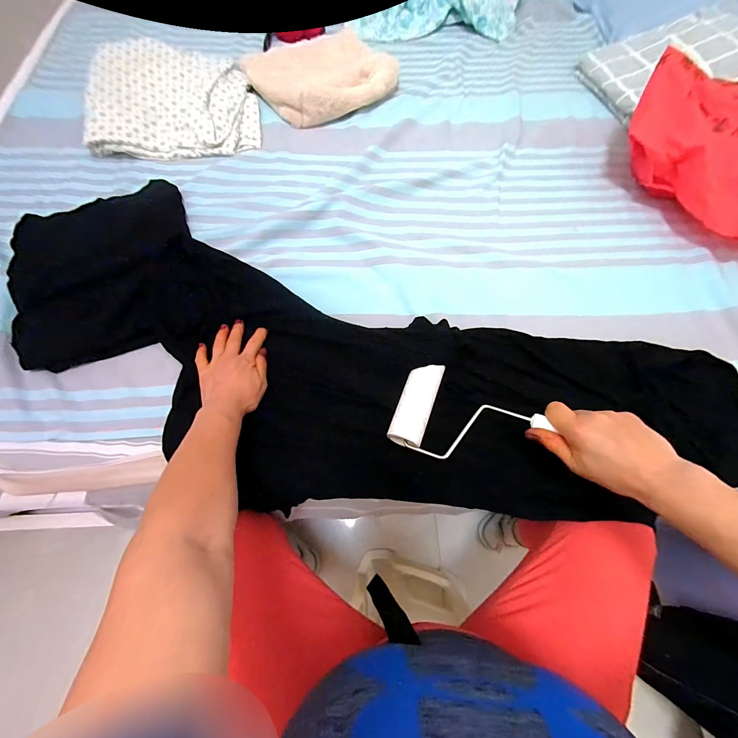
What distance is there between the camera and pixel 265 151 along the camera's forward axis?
2.159 feet

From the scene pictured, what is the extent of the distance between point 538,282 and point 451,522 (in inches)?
24.88

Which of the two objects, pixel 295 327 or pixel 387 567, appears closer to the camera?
pixel 295 327

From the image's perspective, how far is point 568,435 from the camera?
0.344 meters

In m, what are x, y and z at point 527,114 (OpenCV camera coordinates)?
(0.359, -0.578, 0.724)

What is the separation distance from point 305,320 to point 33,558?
1.270 meters

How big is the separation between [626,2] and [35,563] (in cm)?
236.2

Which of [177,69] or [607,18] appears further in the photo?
[607,18]

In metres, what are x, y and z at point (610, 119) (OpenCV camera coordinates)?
(0.536, -0.554, 0.706)

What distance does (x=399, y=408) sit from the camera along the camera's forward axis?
40.6 centimetres

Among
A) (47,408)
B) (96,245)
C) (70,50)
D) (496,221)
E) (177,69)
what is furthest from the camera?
(70,50)

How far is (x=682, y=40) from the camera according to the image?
71.1 centimetres

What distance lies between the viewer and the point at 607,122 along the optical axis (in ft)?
2.312

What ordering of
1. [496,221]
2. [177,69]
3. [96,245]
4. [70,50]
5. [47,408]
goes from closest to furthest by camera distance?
[47,408] → [96,245] → [496,221] → [177,69] → [70,50]

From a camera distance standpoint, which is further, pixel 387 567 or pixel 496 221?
pixel 387 567

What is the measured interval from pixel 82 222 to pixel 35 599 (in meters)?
1.223

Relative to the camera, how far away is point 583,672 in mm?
378

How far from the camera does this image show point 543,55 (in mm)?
813

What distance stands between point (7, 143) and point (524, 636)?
50.08 inches

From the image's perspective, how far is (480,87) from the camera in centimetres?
76.8

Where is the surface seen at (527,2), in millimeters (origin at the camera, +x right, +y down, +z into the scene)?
(456, -1054, 915)

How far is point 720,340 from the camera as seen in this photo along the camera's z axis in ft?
1.639

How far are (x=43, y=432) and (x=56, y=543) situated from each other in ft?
3.153
